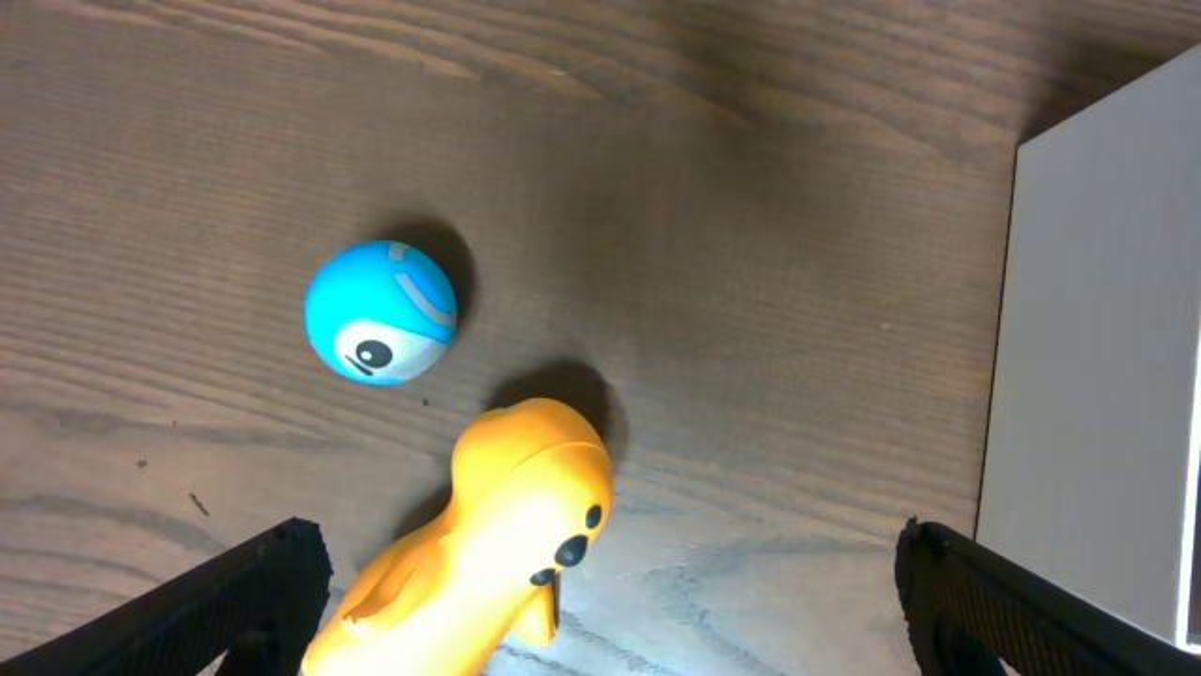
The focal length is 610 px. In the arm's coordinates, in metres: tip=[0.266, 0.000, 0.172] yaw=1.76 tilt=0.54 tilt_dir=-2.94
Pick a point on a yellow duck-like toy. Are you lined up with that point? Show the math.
Yellow duck-like toy: pixel (456, 588)
Going straight down, the gripper lands at: (605, 457)
Offset right in the image ≈ -0.051 m
Offset up in the image ≈ -0.044 m
Image right, in the arm's axes = (cos(yaw), sin(yaw)) = (cos(1.76), sin(1.76)) = (-0.188, 0.982)
Image up, in the arm's axes = (-sin(yaw), cos(yaw)) = (-0.982, -0.188)
Move = offset right * image right + offset up * image up = -0.051 * (-0.188, 0.982) + (-0.044) * (-0.982, -0.188) = (0.053, -0.042) m
New position = tip + move = (0.266, 0.000) + (0.053, -0.042) = (0.319, -0.042) m
Distance to move = sqrt(0.053^2 + (-0.042)^2) = 0.068 m
Lined up (within 0.02 m)? 0.068 >= 0.02, so no
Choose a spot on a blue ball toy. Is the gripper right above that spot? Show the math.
Blue ball toy: pixel (381, 308)
Going straight down, the gripper lands at: (605, 457)
Offset right in the image ≈ -0.083 m
Offset up in the image ≈ 0.055 m
Image right, in the arm's axes = (cos(yaw), sin(yaw)) = (cos(1.76), sin(1.76)) = (-0.188, 0.982)
Image up, in the arm's axes = (-sin(yaw), cos(yaw)) = (-0.982, -0.188)
Move = offset right * image right + offset up * image up = -0.083 * (-0.188, 0.982) + 0.055 * (-0.982, -0.188) = (-0.038, -0.092) m
New position = tip + move = (0.266, 0.000) + (-0.038, -0.092) = (0.228, -0.092) m
Distance to move = sqrt((-0.038)^2 + (-0.092)^2) = 0.100 m
Lined up (within 0.02 m)? 0.100 >= 0.02, so no
